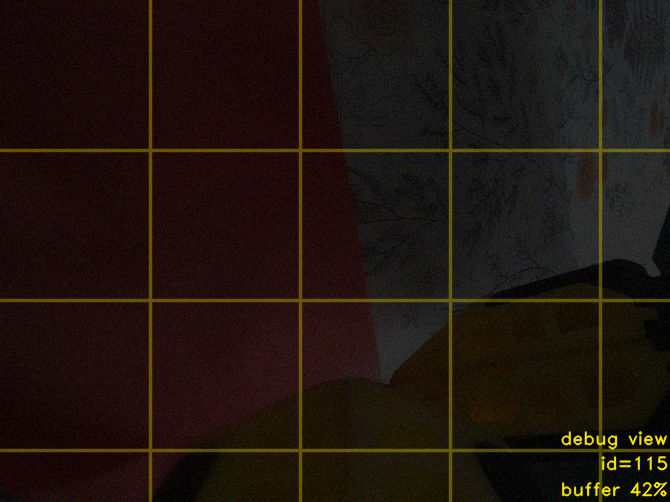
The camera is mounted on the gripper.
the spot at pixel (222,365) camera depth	10.2 cm
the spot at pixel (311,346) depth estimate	12.2 cm
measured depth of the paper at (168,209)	8.9 cm
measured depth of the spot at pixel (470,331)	11.2 cm
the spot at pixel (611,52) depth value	30.0 cm
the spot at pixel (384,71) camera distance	13.3 cm
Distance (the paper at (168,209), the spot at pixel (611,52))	34.9 cm
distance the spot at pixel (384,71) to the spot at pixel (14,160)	10.4 cm
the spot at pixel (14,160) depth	7.1 cm
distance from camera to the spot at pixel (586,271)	10.7 cm
